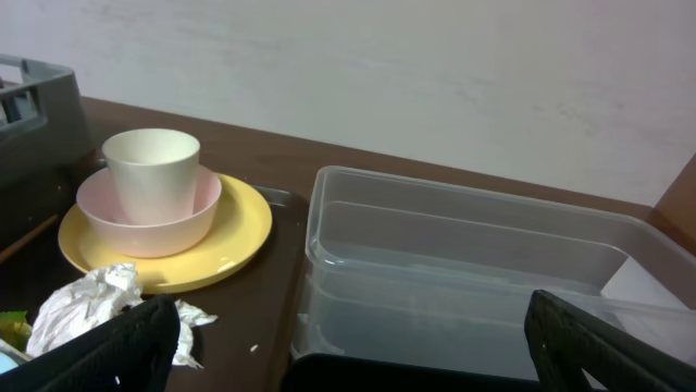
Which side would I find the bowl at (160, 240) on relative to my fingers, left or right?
From what I can see, left.

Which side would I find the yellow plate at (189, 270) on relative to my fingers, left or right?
From what I can see, left.

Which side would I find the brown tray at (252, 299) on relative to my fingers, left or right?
From what I can see, left.

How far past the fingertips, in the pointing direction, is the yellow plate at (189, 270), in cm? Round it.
18 centimetres from the fingertips.

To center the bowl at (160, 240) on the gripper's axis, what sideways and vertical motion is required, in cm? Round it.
The sideways and vertical offset from the gripper's axis to the bowl at (160, 240) is 16 centimetres to the left and 9 centimetres down.

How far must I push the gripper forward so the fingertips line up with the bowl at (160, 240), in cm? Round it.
18 centimetres in the pointing direction.

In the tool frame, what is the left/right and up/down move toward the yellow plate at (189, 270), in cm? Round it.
It's 14 centimetres to the left and 12 centimetres down in the gripper's frame.

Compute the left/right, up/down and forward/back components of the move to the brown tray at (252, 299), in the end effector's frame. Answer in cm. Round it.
The hand-frame displacement from the fingertips to the brown tray at (252, 299) is 8 centimetres to the left, 13 centimetres down and 16 centimetres forward.

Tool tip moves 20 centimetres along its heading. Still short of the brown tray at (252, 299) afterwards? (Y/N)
N.

